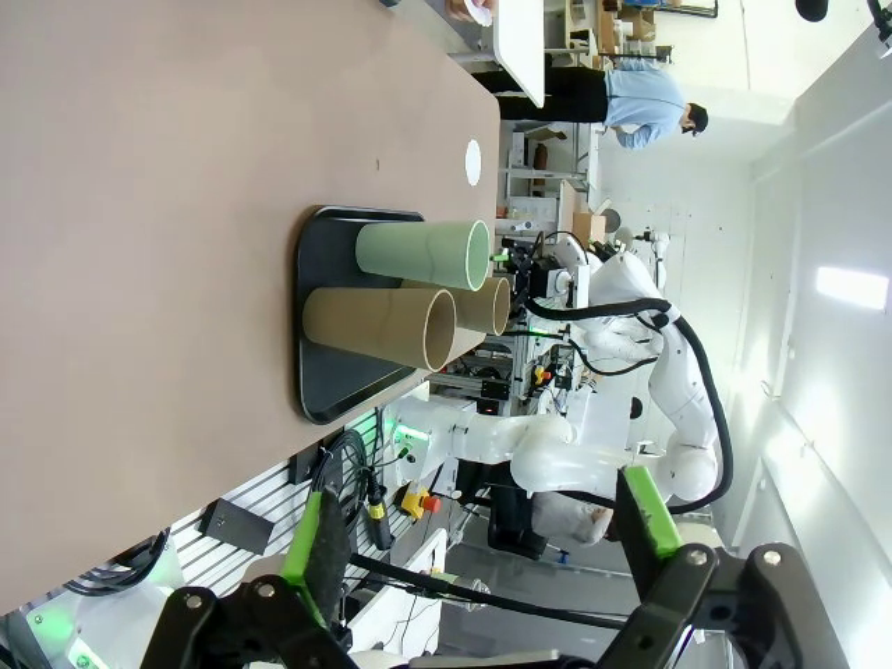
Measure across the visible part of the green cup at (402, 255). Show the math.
Physical span ≈ 17.2 cm
Endpoints: (356, 255), (488, 255)
Apparent span = 488 - 356 = 132 px
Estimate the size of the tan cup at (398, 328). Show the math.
Physical span ≈ 17.0 cm
Endpoints: (304, 328), (455, 328)
Apparent span = 455 - 304 = 151 px
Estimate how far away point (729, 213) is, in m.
4.360
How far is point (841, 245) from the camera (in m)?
2.820
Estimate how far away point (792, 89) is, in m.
3.691
